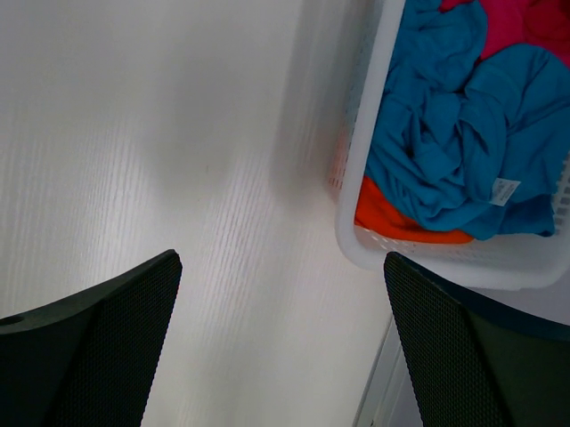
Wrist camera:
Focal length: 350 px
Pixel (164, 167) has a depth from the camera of 11 inches.
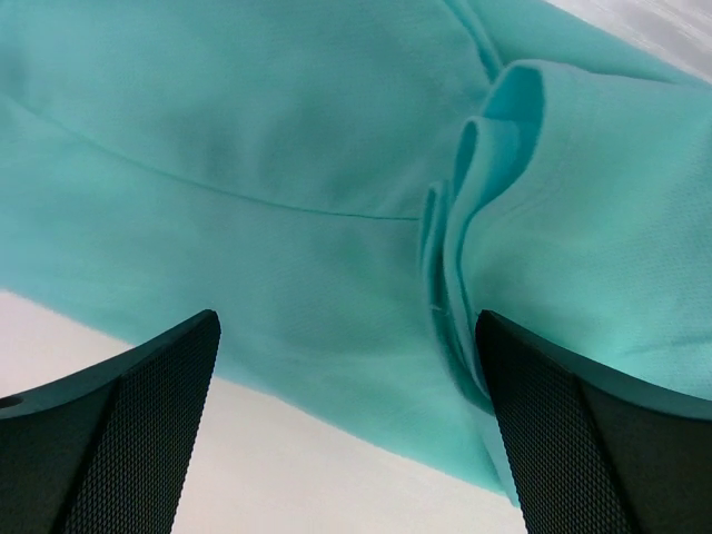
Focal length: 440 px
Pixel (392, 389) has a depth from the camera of 8 inches.
